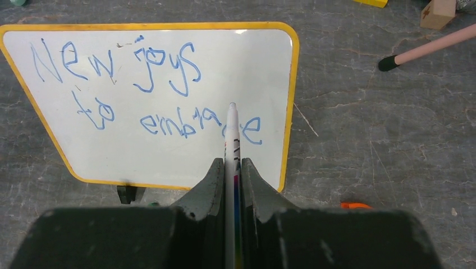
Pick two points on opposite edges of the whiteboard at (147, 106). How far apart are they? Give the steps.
Real span ≈ 29.8 cm
Endpoints: (33, 106), (292, 106)
Span in pixels = 292 − 33 = 259 px
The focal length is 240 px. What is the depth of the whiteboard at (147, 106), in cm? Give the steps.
Distance = focal length × real span / span in pixels = 240 × 29.8 / 259 = 27.6 cm
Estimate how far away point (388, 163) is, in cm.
33.9
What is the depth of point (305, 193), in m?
0.34
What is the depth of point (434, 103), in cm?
35.3
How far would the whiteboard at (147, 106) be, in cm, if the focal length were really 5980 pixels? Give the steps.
Distance = focal length × real span / span in pixels = 5980 × 29.8 / 259 = 688.0 cm
